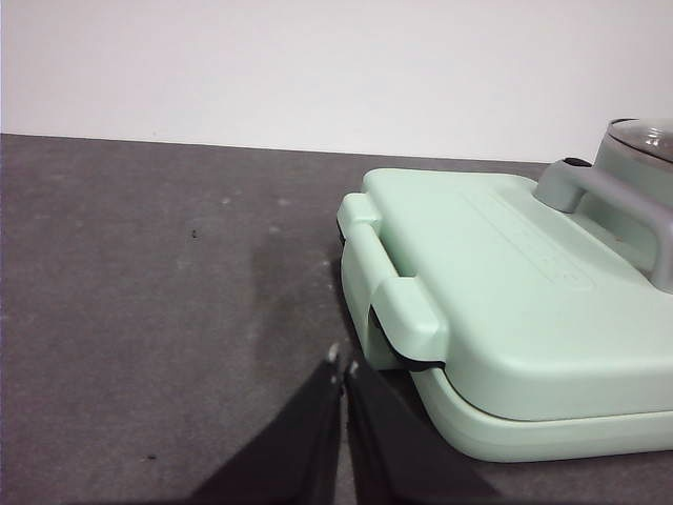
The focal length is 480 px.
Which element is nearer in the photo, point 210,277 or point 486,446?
point 486,446

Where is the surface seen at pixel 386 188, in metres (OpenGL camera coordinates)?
(0.032, 0.049, -0.368)

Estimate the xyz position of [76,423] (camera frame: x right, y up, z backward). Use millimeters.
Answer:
(-139, -88, -248)

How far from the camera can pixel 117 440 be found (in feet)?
0.798

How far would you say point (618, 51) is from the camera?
2.454 feet

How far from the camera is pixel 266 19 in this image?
0.622 m

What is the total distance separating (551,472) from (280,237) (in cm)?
29.2

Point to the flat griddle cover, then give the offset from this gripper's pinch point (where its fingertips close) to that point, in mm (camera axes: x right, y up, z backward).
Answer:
[505,284], offset (86, 12, -135)

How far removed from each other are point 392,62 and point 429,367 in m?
0.556

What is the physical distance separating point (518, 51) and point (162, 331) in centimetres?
65.7

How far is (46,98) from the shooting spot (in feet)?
1.998

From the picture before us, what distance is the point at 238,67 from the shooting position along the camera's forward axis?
0.642 metres

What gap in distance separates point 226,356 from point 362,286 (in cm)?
9.7

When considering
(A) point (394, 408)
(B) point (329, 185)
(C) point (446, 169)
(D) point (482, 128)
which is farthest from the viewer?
(D) point (482, 128)

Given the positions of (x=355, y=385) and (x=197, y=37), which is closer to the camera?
(x=355, y=385)

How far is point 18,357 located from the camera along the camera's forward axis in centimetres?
28.2

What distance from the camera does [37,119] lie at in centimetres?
61.8

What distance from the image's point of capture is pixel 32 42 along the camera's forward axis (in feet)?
1.896
